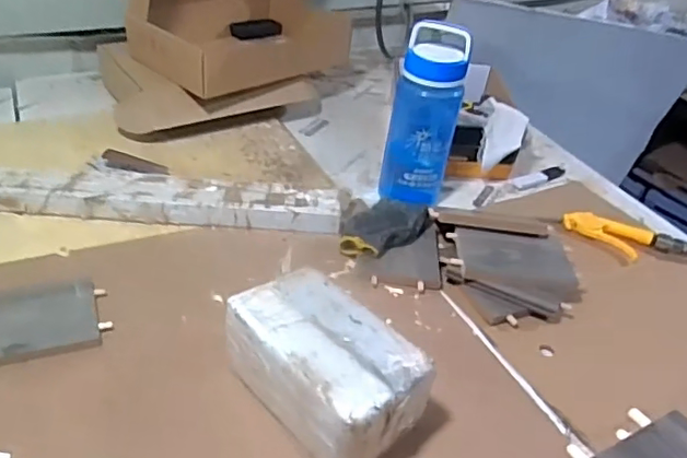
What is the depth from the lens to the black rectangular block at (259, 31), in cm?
134.5
